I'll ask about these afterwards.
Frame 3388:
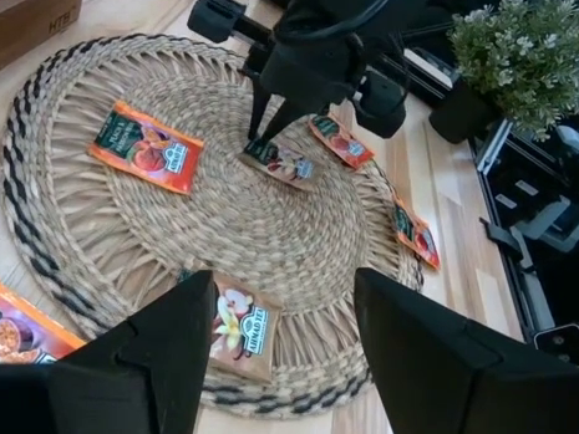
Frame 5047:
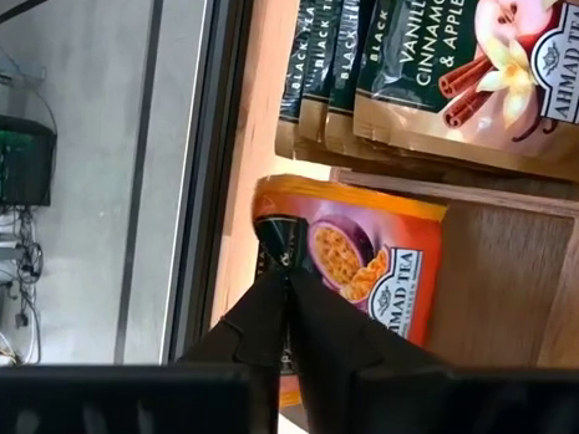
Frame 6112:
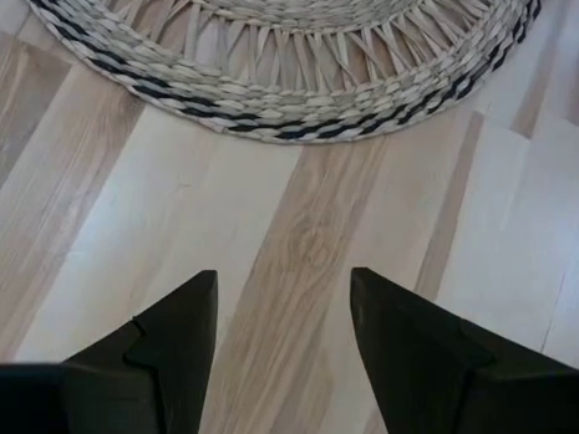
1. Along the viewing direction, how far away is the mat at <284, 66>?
About 0.225 meters.
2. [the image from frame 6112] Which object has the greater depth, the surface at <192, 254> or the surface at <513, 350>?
The surface at <192, 254>.
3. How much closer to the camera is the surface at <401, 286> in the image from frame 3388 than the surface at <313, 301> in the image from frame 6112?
0.120 meters.
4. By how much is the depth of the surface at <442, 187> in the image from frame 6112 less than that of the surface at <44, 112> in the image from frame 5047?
1.947 meters.
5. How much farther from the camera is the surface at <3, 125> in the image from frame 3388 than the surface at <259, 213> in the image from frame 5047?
0.136 meters.
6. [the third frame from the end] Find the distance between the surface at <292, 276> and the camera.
About 0.321 meters.
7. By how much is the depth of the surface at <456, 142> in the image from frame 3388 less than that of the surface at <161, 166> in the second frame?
0.903 meters.
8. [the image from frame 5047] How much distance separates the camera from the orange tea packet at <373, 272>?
About 0.122 meters.
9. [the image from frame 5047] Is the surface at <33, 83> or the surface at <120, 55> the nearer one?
The surface at <120, 55>.
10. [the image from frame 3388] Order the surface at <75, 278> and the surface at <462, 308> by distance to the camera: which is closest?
The surface at <75, 278>.
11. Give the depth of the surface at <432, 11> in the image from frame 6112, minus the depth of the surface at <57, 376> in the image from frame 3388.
0.226 meters.
